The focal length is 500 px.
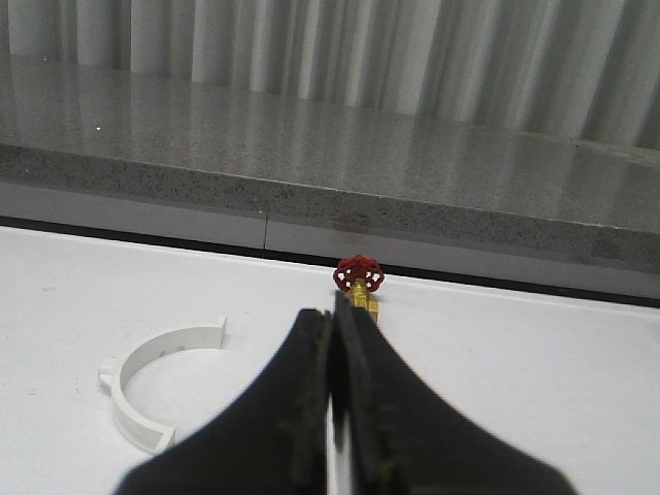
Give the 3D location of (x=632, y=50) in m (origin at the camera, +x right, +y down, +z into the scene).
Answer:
(0.623, -0.361, 1.053)

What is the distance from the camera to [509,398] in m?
0.418

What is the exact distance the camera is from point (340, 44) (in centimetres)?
105.0

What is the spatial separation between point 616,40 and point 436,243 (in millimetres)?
739

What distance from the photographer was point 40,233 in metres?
0.571

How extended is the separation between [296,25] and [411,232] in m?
0.640

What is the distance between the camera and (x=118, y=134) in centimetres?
62.6

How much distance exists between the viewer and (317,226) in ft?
1.900

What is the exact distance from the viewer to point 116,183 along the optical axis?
0.558 m

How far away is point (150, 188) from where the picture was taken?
55.8 centimetres

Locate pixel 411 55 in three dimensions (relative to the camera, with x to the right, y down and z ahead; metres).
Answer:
(0.167, -0.349, 1.047)

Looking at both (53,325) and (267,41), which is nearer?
(53,325)

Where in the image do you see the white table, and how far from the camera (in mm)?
(536,392), 430 mm

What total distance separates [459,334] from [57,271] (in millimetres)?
400

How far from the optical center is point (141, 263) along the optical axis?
1.766ft

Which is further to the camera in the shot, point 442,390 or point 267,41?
point 267,41

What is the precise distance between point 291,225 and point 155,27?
708 millimetres

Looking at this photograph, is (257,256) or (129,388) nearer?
(129,388)
